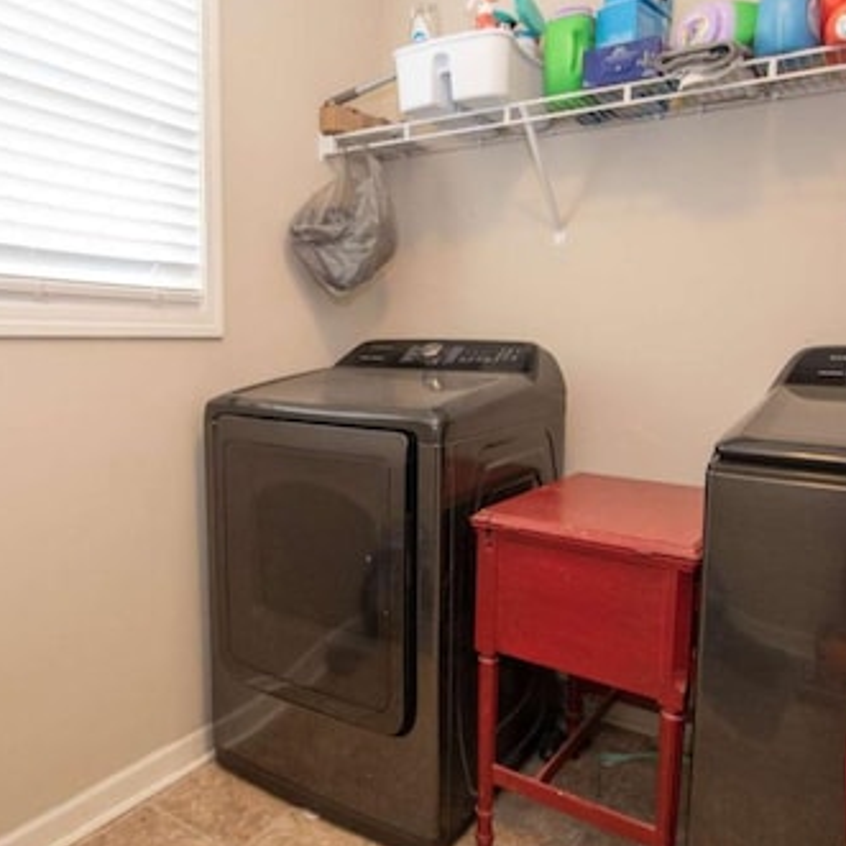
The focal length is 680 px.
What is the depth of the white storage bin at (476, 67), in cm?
170.2
